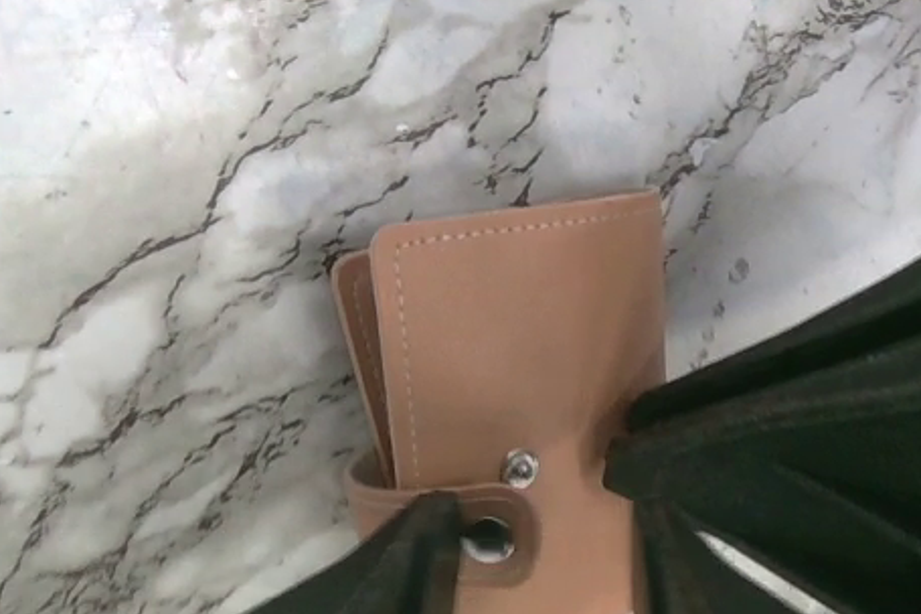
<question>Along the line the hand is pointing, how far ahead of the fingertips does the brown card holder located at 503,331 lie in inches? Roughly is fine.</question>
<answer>about 1 inch</answer>
